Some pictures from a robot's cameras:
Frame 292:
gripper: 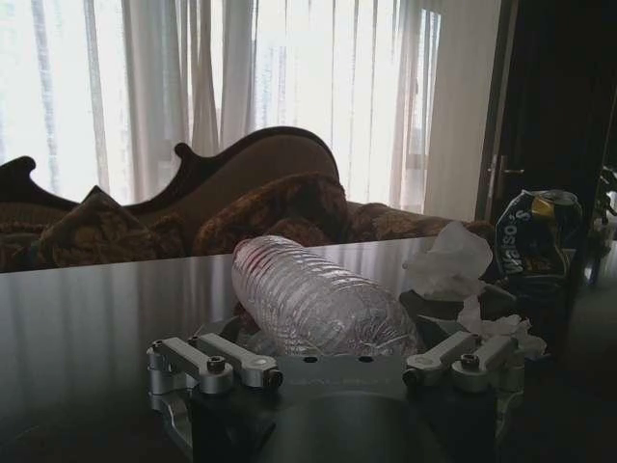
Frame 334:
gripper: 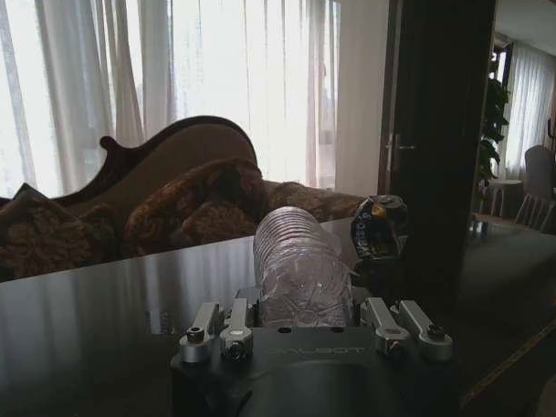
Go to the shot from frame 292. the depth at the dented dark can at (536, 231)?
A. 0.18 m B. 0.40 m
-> B. 0.40 m
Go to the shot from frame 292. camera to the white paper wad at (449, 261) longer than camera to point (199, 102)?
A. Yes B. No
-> B. No
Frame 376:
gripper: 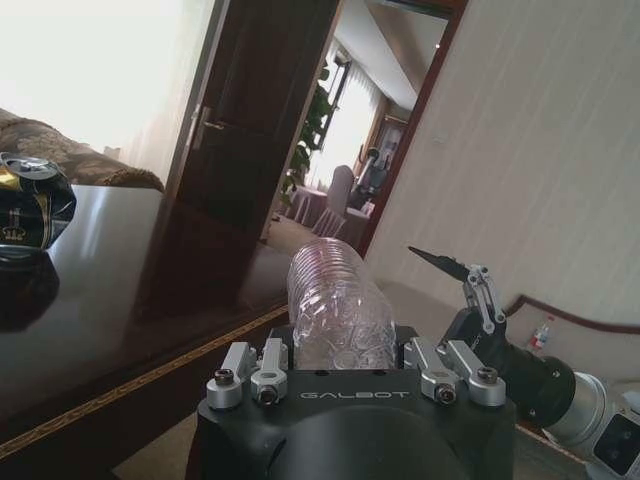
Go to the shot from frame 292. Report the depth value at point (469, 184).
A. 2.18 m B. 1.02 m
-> A. 2.18 m
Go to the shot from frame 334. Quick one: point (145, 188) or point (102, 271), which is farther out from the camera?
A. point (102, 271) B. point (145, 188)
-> B. point (145, 188)
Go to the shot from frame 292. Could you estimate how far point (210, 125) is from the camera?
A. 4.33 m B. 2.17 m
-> B. 2.17 m
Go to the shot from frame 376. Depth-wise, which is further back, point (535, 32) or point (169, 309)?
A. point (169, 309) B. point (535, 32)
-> B. point (535, 32)
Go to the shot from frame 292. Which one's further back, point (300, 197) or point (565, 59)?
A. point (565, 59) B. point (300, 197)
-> A. point (565, 59)
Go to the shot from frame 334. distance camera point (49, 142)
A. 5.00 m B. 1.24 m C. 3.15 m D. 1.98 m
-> D. 1.98 m
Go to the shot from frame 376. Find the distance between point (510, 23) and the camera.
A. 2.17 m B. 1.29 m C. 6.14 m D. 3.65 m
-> A. 2.17 m
